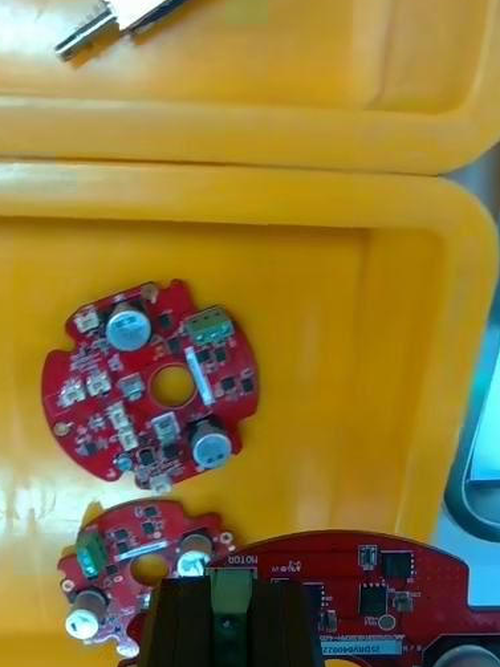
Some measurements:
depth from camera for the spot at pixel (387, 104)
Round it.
I'd estimate 20 cm.
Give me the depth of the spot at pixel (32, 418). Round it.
Approximately 23 cm.
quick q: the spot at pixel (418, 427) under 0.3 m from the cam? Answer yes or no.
Yes.
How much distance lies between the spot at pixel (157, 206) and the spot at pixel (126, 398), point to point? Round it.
I get 10 cm.
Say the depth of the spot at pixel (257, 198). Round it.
I'd say 14 cm.
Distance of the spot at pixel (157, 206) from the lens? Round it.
I'd estimate 14 cm.
